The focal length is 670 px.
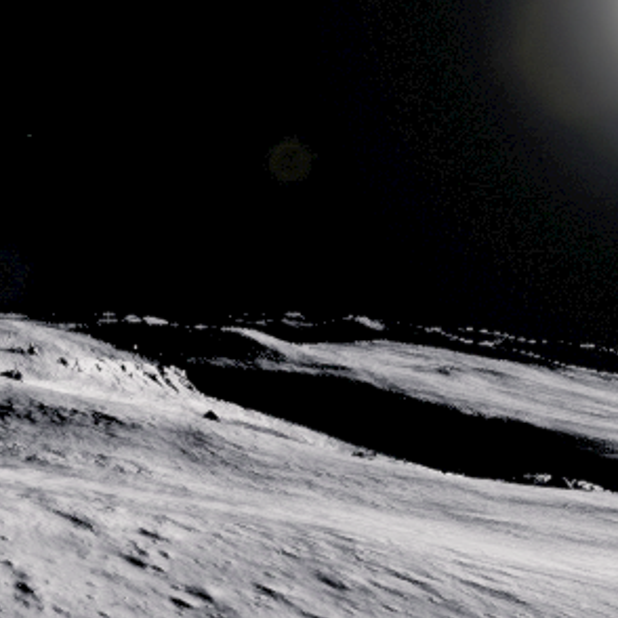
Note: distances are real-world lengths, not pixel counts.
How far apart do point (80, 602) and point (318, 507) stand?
30544mm

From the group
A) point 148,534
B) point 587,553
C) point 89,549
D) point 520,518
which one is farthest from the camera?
point 520,518

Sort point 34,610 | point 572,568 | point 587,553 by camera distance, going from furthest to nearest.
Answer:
point 587,553 > point 572,568 > point 34,610

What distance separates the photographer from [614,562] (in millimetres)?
34234

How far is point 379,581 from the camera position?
59.4 feet

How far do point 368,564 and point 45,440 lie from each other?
39944 millimetres

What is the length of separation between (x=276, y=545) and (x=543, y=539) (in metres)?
24.6

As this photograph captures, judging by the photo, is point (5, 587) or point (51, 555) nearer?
point (5, 587)

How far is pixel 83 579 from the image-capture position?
45.2 ft

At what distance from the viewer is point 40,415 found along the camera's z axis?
61947 millimetres

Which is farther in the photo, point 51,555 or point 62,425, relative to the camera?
point 62,425

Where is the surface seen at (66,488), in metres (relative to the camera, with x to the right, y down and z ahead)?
(-9.27, 6.75, 24.97)

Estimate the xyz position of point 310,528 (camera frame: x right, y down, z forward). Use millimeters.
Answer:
(-374, 7614, 25582)

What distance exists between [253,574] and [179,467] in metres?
36.2

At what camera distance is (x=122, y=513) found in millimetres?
20297

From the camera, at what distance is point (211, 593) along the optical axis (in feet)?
47.7

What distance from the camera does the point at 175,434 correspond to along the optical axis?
209 feet

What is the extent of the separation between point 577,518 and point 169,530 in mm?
40194

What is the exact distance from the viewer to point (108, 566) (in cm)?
1482

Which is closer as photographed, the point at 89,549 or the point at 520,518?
the point at 89,549

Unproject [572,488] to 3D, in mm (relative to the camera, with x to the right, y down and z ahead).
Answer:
(25258, 17682, 79714)

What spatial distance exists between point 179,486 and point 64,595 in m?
31.2

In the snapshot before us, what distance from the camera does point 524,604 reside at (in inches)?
736
